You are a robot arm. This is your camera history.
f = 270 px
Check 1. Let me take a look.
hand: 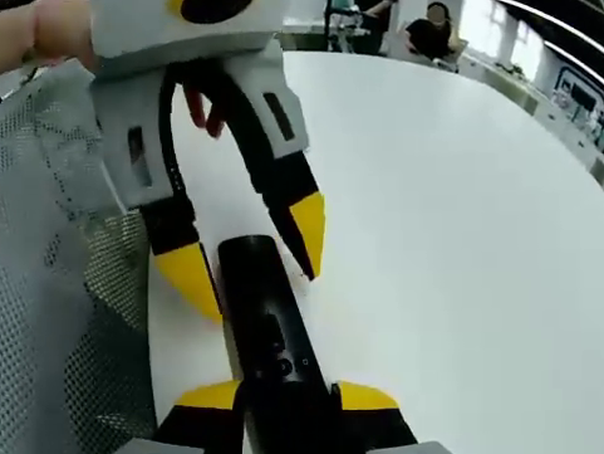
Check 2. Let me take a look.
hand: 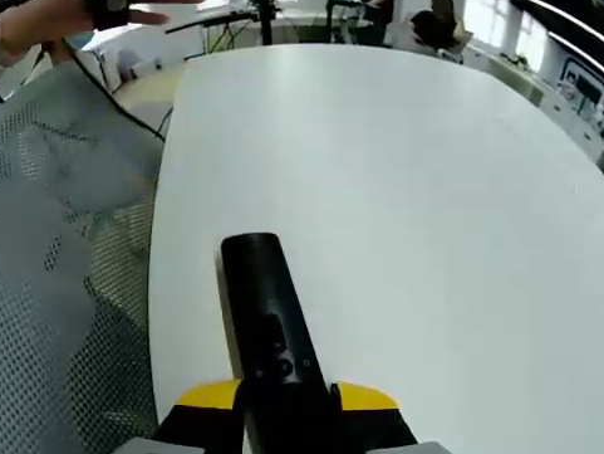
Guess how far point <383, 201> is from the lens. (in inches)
8 inches
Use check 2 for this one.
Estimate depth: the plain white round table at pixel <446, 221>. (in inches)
8 inches
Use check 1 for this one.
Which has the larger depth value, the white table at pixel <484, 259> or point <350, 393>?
the white table at pixel <484, 259>
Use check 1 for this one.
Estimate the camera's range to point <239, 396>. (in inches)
3 inches
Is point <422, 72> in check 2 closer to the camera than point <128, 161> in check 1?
no
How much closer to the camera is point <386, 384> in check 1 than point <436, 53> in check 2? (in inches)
50 inches
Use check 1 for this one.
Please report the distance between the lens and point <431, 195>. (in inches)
9 inches
